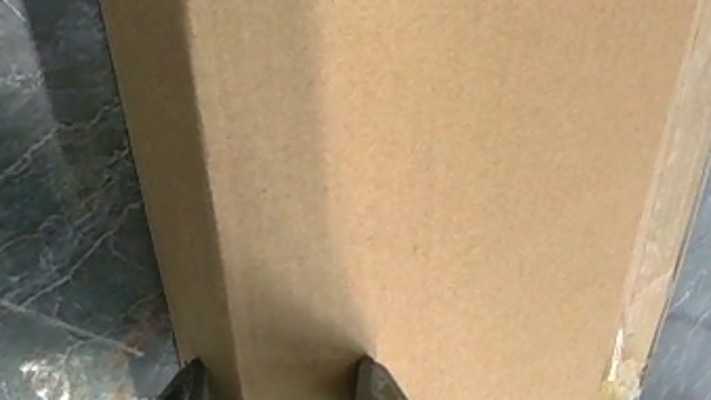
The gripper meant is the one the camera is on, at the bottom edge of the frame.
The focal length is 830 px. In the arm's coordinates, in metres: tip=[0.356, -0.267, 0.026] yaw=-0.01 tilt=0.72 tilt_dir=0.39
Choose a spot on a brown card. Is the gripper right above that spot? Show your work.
Brown card: at (449, 83)
Going straight down, the gripper lands at: (279, 381)
Offset right in the image: about 0.022 m
Offset up in the image: about 0.054 m
Image right, in the arm's axes = (cos(yaw), sin(yaw)) = (cos(-0.01), sin(-0.01)) = (1.000, -0.010)
Image up, in the arm's axes = (-sin(yaw), cos(yaw)) = (0.010, 1.000)
Move = offset right * image right + offset up * image up = 0.022 * (1.000, -0.010) + 0.054 * (0.010, 1.000) = (0.023, 0.054) m
New position = tip + move = (0.356, -0.267) + (0.023, 0.054) = (0.379, -0.213) m
Length of the move = sqrt(0.023^2 + 0.054^2) = 0.059 m
Lined up (within 0.02 m)? 0.059 >= 0.02, so no
